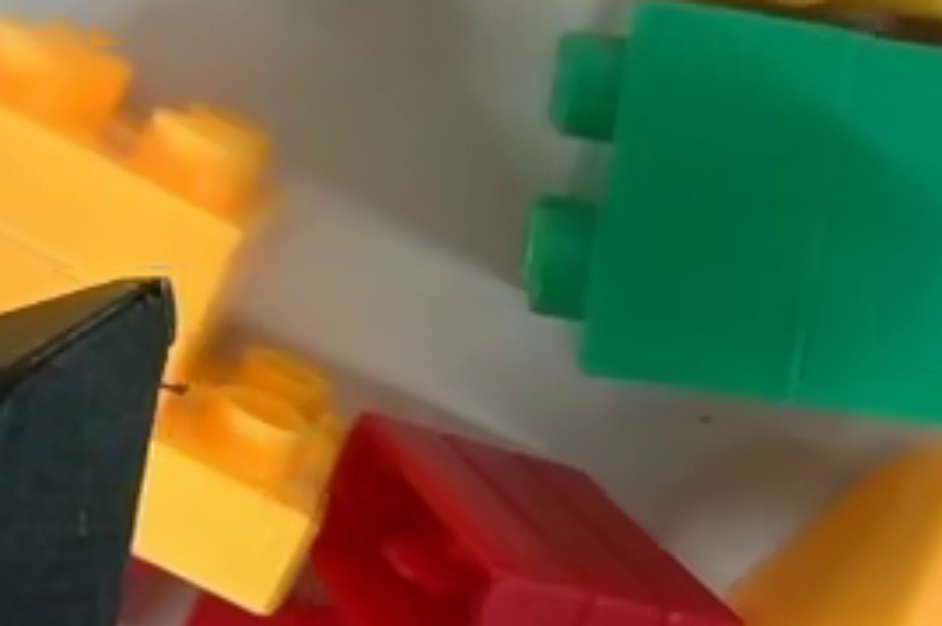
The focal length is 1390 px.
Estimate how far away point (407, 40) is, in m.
0.14
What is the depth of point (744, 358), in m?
0.12
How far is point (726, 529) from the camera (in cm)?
14.5
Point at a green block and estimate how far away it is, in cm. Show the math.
Pixel: (814, 229)
Opposite edges: (772, 399), (830, 29)
Size in the image = sqrt((830 - 772)**2 + (399 - 29)**2) = 375 px
Physical size ~ 3.1 cm
Depth = focal length * physical size / size in the image = 1390 * 3.1 / 375 = 11.5 cm
